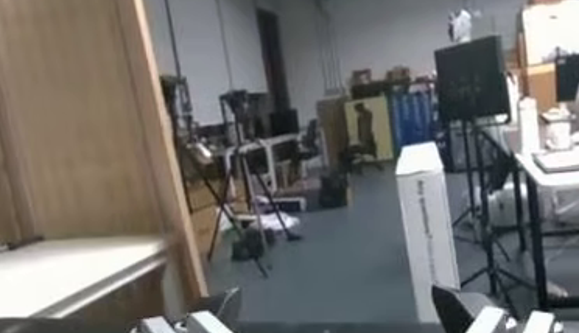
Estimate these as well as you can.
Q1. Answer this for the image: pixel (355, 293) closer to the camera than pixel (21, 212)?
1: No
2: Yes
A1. 1: No

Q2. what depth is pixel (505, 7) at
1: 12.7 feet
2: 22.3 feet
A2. 2: 22.3 feet

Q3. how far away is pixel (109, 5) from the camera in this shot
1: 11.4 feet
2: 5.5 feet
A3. 2: 5.5 feet

